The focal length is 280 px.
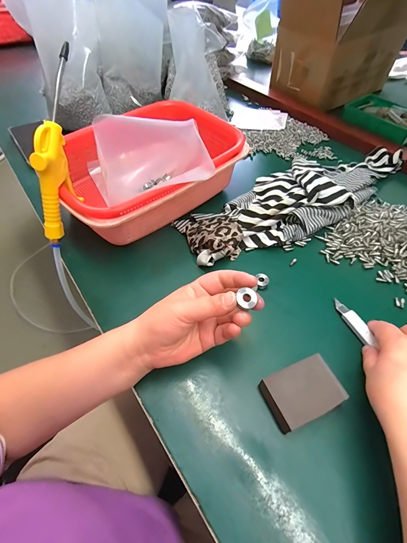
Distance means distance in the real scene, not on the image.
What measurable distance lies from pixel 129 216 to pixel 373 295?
333 millimetres

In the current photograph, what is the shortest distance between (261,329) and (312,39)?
640 mm

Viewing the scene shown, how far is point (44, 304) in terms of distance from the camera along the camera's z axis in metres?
1.36

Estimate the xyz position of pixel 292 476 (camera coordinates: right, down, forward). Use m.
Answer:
(0.079, 0.183, 0.247)

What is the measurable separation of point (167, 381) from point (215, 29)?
771 millimetres

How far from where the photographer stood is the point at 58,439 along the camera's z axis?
45.1 centimetres

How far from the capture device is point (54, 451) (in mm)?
433

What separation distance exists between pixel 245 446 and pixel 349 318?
0.627 feet

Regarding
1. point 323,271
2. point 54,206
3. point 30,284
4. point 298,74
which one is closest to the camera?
point 54,206

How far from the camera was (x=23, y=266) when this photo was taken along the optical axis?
124.1cm

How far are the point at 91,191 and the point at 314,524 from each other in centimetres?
50.7

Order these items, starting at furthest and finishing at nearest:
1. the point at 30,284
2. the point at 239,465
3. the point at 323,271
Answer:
the point at 30,284, the point at 323,271, the point at 239,465

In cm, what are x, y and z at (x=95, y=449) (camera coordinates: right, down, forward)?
(-16.4, 27.0, 42.1)

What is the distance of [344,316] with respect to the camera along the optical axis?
0.34 metres

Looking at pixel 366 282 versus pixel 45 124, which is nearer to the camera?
pixel 45 124

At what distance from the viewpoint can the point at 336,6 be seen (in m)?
0.53

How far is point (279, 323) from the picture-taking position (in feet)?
1.13

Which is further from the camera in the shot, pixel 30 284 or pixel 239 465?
pixel 30 284

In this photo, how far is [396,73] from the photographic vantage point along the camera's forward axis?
0.80 m

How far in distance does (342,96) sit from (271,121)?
21.0 centimetres

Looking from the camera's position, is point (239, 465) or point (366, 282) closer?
point (239, 465)

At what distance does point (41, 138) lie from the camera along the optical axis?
31.2 cm

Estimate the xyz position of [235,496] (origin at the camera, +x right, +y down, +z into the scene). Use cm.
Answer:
(2.7, 19.3, 23.8)
